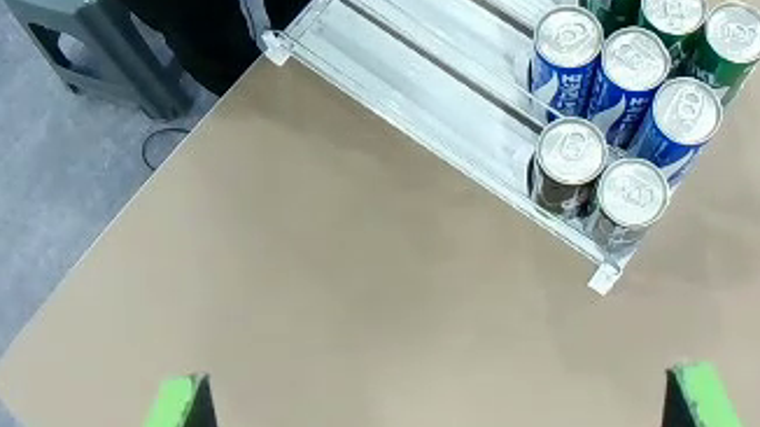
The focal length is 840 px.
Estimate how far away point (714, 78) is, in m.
0.634
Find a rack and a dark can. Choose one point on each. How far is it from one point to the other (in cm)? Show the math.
Rack: at (420, 26), depth ≈ 77.4 cm
Dark can: at (570, 159), depth ≈ 60.1 cm
Difference across the image ≈ 16.1 cm
Depth difference = 77.4 − 60.1 = 17.3 cm
Straight-line distance = √(difference across the image² + depth difference²) = √(16.1² + 17.3²) = 23.6 cm
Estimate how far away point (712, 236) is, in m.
0.699
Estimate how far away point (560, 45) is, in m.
0.615
